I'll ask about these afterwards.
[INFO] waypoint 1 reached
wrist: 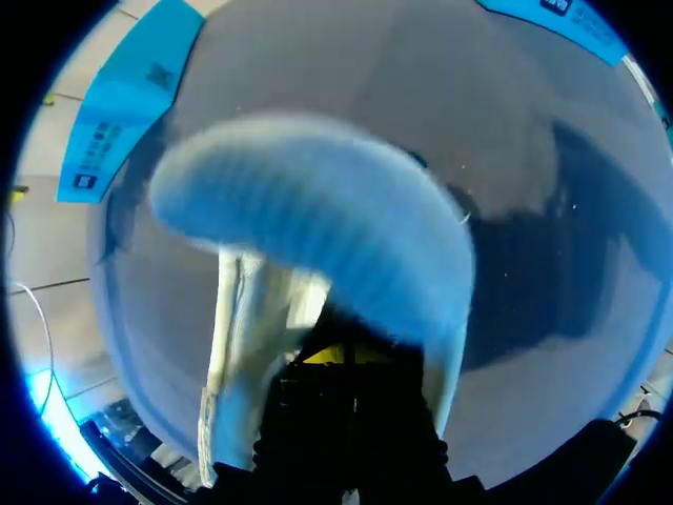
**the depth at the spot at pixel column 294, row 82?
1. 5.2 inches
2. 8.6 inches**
1.

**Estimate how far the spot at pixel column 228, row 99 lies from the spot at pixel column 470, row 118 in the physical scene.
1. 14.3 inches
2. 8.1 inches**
2.

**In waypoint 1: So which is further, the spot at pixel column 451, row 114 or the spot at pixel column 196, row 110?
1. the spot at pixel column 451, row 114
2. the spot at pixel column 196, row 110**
2.

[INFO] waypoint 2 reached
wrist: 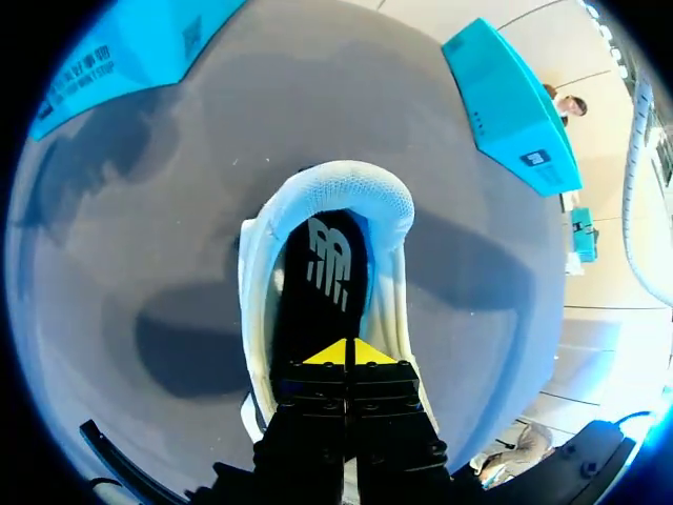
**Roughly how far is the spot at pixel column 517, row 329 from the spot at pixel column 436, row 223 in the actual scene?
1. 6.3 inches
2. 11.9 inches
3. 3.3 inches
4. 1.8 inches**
2.

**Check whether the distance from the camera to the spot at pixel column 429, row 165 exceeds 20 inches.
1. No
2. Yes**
1.

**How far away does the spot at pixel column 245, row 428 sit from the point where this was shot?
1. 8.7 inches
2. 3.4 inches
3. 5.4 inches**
3.

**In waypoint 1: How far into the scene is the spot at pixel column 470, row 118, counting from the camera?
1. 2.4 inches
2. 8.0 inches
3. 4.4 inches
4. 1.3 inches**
3.

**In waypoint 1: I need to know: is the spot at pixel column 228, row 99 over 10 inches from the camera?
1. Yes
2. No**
2.

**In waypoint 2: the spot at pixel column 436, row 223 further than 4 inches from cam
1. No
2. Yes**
2.

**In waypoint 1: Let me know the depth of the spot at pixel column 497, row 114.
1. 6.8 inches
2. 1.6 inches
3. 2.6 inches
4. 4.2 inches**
4.

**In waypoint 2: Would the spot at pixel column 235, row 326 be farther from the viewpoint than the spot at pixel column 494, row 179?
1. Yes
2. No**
2.

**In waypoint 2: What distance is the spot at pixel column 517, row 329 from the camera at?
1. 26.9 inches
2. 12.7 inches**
2.

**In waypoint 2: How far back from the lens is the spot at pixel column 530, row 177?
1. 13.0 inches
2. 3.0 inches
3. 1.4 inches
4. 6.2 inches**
1.

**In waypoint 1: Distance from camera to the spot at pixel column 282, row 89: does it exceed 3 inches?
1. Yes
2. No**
1.

